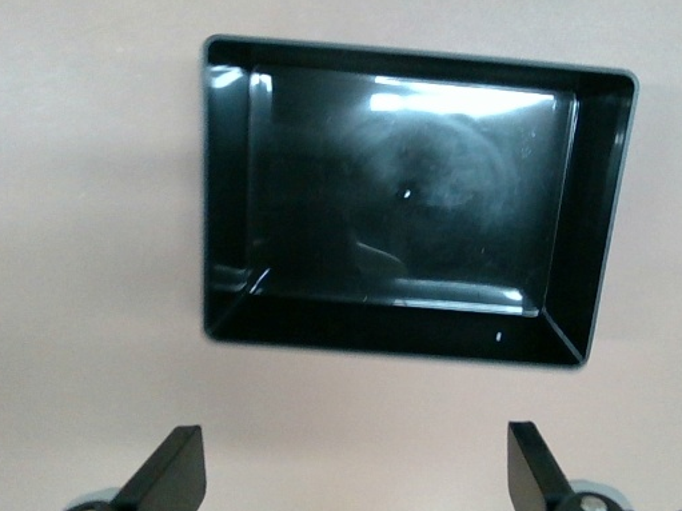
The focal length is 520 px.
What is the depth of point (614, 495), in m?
0.572
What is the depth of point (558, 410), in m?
0.551
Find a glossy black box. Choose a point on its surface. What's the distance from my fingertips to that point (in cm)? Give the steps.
Where the fingertips would meet: pixel (356, 432), depth ≈ 16.4 cm
Glossy black box: pixel (409, 203), depth ≈ 50.4 cm
Forward = object depth - fingertip depth = 50.4 - 16.4 = 34.0 cm
Right of the fingertips ≈ 2.9 cm
Down from the fingertips ≈ -10.0 cm
Distance = sqrt(forward^2 + right^2 + down^2) = sqrt(34.0^2 + 2.9^2 + (-10.0)^2) = 35.6 cm
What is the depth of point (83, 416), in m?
0.558
